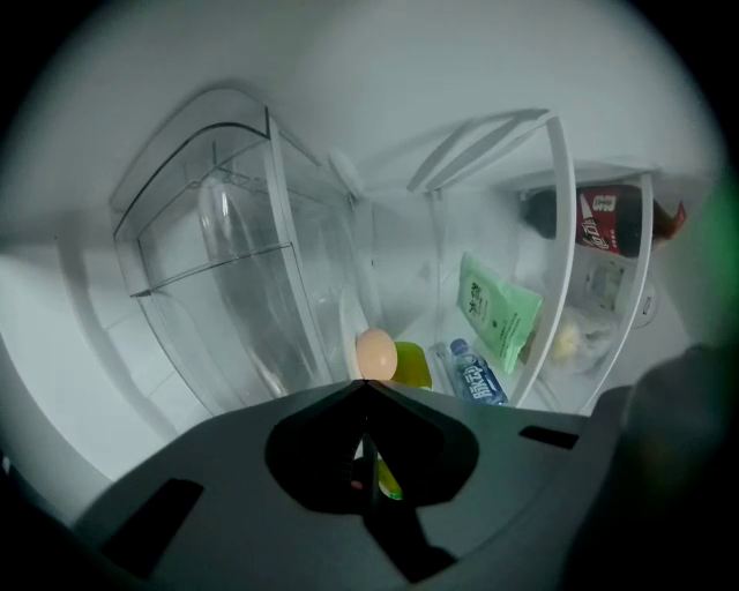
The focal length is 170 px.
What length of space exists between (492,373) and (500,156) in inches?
13.19

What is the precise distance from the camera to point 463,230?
1.046 feet

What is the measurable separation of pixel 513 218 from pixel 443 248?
0.583 ft

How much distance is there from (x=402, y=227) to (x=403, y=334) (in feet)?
0.810

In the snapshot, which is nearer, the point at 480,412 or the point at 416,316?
the point at 480,412

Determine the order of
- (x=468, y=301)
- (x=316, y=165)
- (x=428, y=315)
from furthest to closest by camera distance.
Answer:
(x=428, y=315)
(x=468, y=301)
(x=316, y=165)

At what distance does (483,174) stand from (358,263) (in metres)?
0.265

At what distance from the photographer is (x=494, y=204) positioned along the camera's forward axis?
0.950ft

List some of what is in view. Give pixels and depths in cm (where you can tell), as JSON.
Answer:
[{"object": "egg", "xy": [375, 356], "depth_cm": 15.3}, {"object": "plate", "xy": [348, 328]}]

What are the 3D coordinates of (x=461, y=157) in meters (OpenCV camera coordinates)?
(0.097, -0.142, 0.137)

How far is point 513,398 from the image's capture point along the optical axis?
10.10 inches

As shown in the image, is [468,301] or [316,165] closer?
[316,165]

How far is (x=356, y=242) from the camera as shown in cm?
33.6

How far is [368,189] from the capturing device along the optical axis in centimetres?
26.5

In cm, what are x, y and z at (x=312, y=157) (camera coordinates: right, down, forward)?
(-4.5, -11.5, 11.8)

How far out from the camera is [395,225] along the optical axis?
0.326 m

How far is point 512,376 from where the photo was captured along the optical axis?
0.986ft

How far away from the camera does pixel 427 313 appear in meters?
0.397
